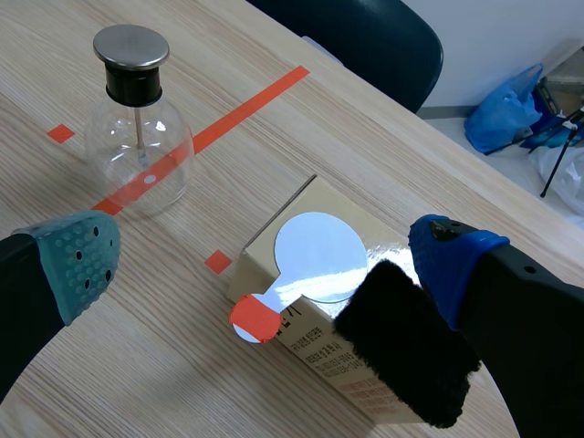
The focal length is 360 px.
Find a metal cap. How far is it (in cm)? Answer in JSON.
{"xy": [130, 47], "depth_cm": 24.8}
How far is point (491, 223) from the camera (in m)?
0.470
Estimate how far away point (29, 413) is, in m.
0.250
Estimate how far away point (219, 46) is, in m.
0.516
